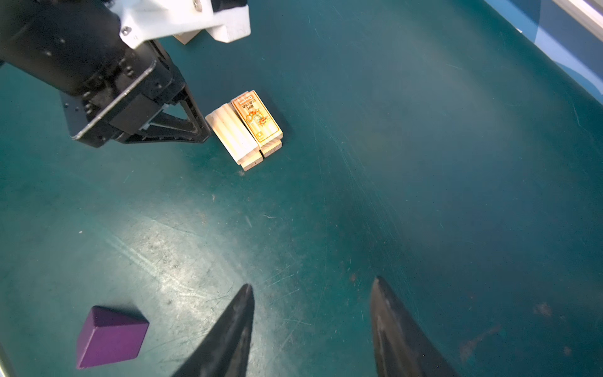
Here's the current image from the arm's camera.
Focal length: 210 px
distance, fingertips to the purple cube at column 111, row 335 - 20.6 cm
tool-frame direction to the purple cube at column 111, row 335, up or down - down
